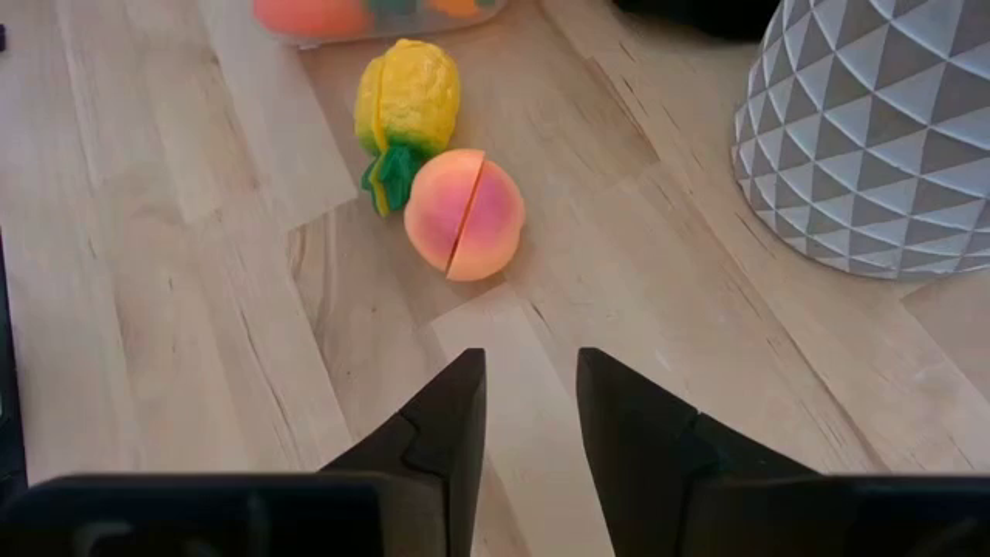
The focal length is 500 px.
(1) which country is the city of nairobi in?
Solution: kenya
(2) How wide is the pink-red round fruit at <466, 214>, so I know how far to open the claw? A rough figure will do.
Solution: Approximately 0.05 meters.
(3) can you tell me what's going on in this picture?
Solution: a black two-fingered gripper is over a light wood surface with a toy pineapple, a toy peach, part of a clear container with colourful things in it and a grey textured object.
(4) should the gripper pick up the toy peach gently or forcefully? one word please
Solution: gently
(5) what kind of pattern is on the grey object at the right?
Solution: raised geometric triangles
